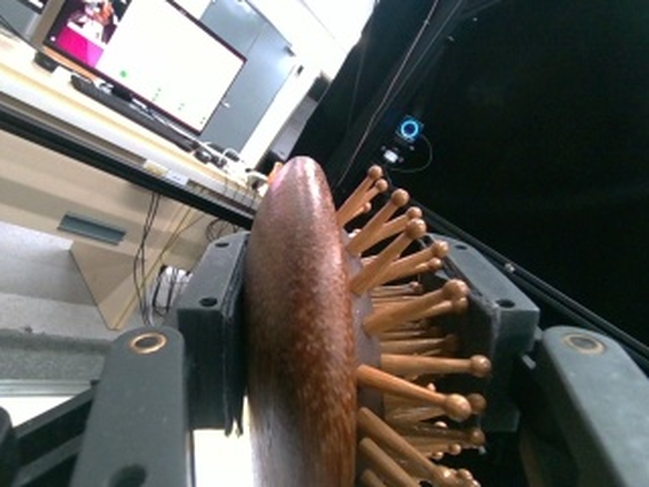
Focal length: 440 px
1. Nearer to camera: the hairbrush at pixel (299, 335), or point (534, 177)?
hairbrush at pixel (299, 335)
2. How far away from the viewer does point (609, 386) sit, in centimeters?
6
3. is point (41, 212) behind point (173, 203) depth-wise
nope
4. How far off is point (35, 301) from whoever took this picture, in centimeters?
151
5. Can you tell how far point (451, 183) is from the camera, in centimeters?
138
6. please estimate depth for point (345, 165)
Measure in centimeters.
143
